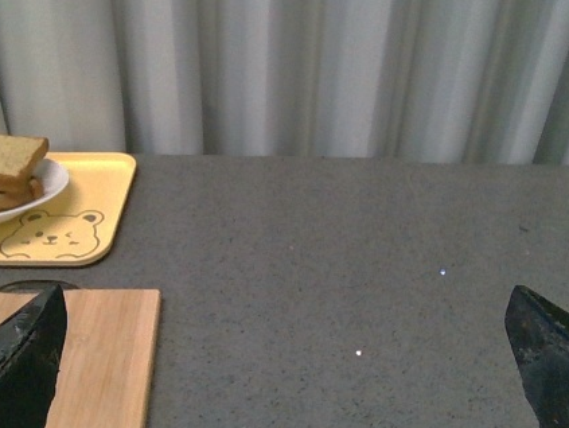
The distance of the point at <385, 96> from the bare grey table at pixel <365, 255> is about 25.5cm.
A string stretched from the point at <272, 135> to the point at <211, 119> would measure 9.1cm.
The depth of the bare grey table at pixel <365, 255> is 57.0cm.
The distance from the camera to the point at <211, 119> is 75.3cm.
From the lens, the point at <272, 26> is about 65.4cm away.
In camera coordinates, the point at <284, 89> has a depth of 71.8cm.
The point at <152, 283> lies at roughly 51.5cm from the camera.
